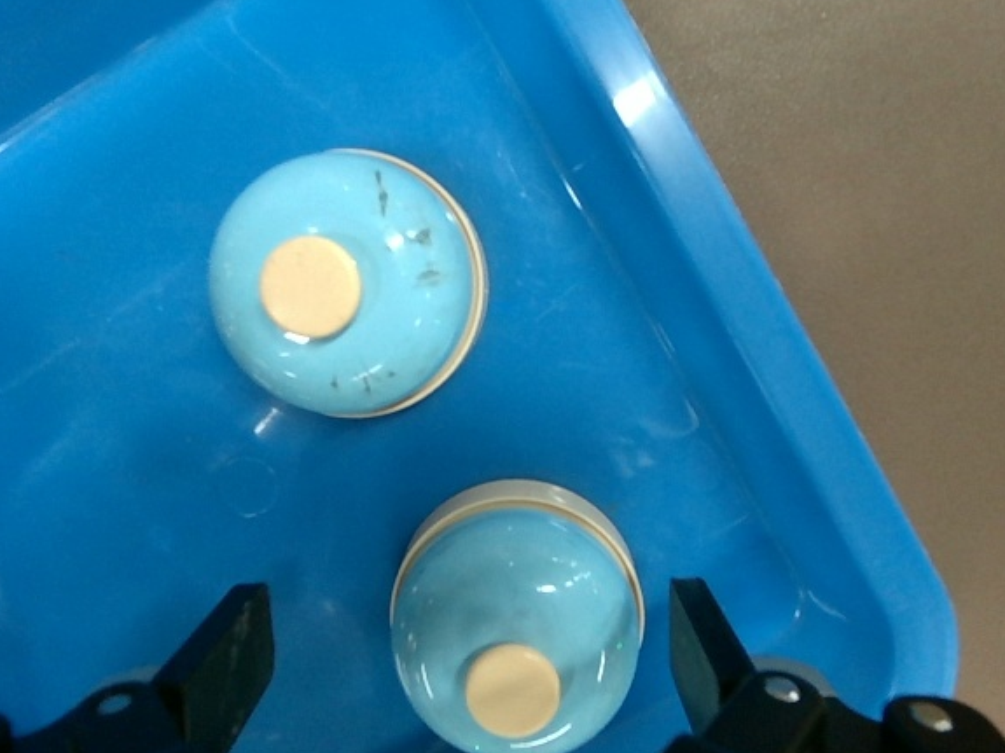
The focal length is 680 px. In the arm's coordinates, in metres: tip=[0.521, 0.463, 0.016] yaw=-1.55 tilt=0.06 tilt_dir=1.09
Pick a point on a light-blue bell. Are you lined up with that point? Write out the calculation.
Light-blue bell: pixel (514, 633)
Where the gripper would land: (470, 593)
Offset right in the image ~ 0.012 m
Offset up in the image ~ 0.002 m
Image right, in the arm's axes = (cos(yaw), sin(yaw)) = (cos(-1.55), sin(-1.55)) = (0.021, -1.000)
Image up, in the arm's axes = (-sin(yaw), cos(yaw)) = (1.000, 0.021)
Move = offset right * image right + offset up * image up = 0.012 * (0.021, -1.000) + 0.002 * (1.000, 0.021) = (0.002, -0.012) m
Goal = tip + move = (0.521, 0.463) + (0.002, -0.012) = (0.523, 0.451) m
Length of the move = sqrt(0.002**2 + (-0.012)**2) = 0.012 m
Lined up (within 0.02 m)? 0.012 < 0.02, so yes
